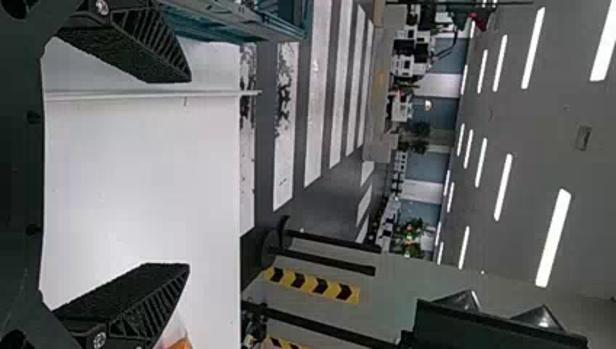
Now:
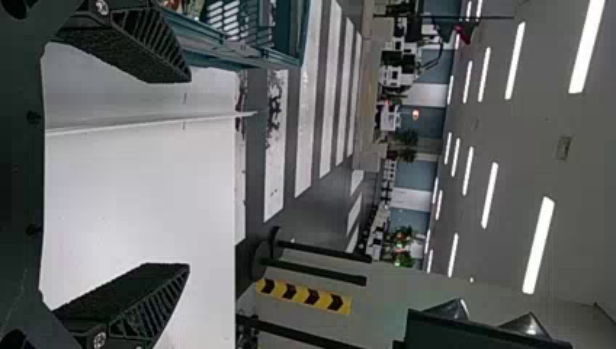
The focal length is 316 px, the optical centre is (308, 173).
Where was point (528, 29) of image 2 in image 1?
[547, 16]
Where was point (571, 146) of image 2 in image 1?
[591, 136]
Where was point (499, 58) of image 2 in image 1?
[516, 47]
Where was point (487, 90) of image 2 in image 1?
[503, 80]
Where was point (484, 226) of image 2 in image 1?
[497, 219]
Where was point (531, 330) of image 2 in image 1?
[543, 323]
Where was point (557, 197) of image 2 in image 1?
[574, 189]
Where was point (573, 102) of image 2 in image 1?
[594, 91]
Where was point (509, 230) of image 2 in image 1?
[522, 223]
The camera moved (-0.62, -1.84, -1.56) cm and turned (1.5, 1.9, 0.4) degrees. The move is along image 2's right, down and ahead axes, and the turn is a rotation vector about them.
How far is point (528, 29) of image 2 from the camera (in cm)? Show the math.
Same point in image 1: (547, 16)
Lens distortion: small
With the camera's turn undone = (547, 16) rotated by (-1.5, -1.9, -0.4) degrees = (527, 28)
Shift in x = 527 − 528 = -1 px, too small to triangulate
Estimated depth ≈ 499.4 cm
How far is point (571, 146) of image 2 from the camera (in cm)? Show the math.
Same point in image 1: (591, 136)
Lens distortion: small
With the camera's turn undone = (591, 136) rotated by (-1.5, -1.9, -0.4) degrees = (572, 143)
Shift in y = 143 − 146 = -3 px, too small to triangulate
Estimated depth ≈ 322.5 cm
